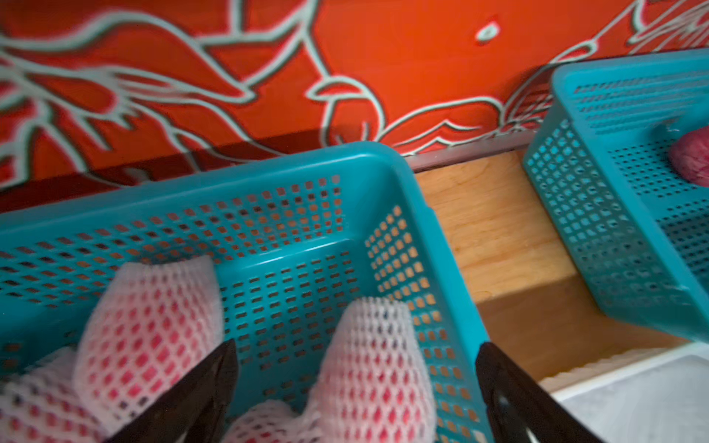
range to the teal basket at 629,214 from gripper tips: 9.5 inches.
